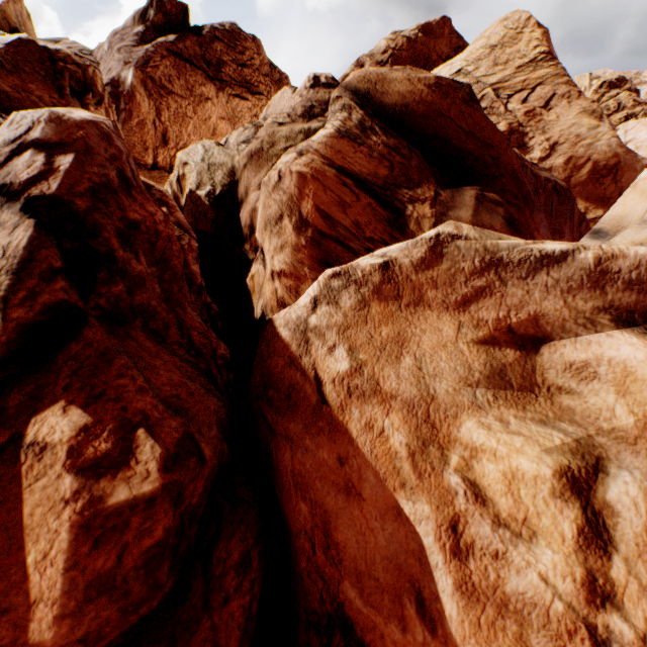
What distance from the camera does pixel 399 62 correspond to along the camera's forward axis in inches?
1988

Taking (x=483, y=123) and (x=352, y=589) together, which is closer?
(x=352, y=589)

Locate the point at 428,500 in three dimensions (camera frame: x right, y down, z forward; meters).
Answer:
(1.35, 2.29, 4.18)

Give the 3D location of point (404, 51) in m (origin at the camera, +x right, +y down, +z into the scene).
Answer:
(12.69, -42.48, 50.44)

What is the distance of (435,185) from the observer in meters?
9.42

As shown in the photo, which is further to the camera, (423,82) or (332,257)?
(423,82)

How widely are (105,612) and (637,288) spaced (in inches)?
238

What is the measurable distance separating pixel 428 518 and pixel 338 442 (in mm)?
1480

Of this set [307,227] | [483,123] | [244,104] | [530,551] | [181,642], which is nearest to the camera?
[181,642]

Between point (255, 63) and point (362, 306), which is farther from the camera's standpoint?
point (255, 63)

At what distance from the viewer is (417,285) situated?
4973 millimetres

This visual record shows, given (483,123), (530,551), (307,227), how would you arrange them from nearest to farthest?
(530,551), (307,227), (483,123)

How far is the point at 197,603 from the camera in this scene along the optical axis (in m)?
3.39

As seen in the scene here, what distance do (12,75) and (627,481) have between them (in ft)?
52.0

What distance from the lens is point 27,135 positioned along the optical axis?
13.8ft

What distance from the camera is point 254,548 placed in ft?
14.4

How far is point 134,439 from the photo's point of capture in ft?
10.7

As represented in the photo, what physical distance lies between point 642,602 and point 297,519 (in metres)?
3.84

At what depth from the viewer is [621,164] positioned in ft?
90.0

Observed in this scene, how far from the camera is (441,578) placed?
3953 millimetres

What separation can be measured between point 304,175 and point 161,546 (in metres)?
7.41

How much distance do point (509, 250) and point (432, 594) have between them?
4.52m

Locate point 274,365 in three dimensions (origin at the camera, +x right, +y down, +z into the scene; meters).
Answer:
(-0.79, 0.67, 5.20)
